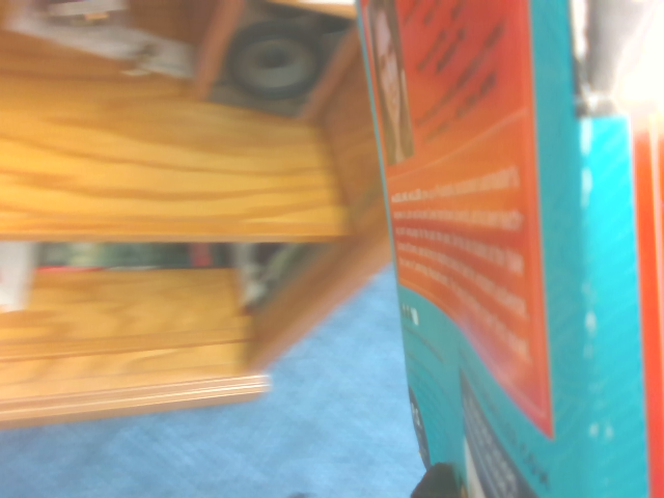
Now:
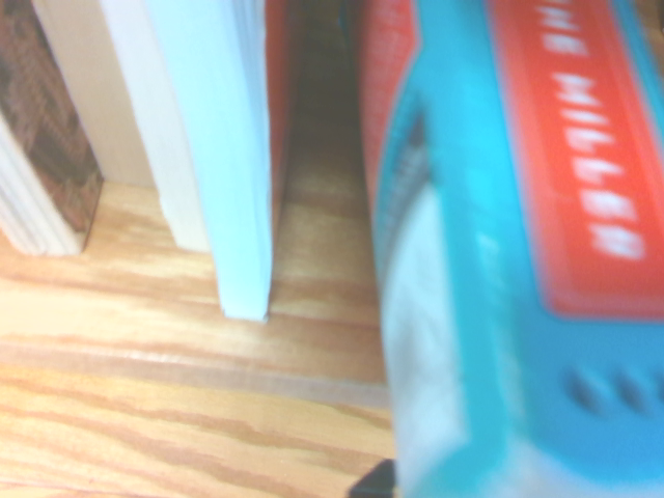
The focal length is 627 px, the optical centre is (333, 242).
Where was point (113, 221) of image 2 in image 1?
out of view
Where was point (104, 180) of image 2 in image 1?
out of view
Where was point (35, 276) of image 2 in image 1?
out of view
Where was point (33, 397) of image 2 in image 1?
out of view
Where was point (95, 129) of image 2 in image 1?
out of view
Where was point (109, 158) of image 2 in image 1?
out of view
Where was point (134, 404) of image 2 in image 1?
out of view
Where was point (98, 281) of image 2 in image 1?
out of view
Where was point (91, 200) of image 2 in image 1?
out of view
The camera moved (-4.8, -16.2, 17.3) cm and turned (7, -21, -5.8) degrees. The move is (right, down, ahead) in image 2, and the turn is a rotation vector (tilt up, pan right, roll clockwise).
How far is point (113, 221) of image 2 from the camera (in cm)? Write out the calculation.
Same point in image 1: out of view, so can't triangulate
Depth by eye ≈ 19.0 cm
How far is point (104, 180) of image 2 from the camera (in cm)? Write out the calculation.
Same point in image 1: out of view, so can't triangulate
Depth by eye ≈ 19.7 cm
